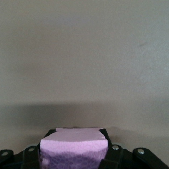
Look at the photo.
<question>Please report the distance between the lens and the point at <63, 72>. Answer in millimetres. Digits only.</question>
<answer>184</answer>
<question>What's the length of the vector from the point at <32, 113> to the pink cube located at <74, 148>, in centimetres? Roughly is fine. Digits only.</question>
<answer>11</answer>
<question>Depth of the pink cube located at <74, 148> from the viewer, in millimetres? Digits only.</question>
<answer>108</answer>
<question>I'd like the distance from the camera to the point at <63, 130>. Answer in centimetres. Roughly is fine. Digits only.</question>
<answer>16</answer>
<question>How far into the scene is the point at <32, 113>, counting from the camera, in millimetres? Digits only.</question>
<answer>193</answer>
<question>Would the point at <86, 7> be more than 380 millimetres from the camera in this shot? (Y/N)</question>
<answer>N.</answer>
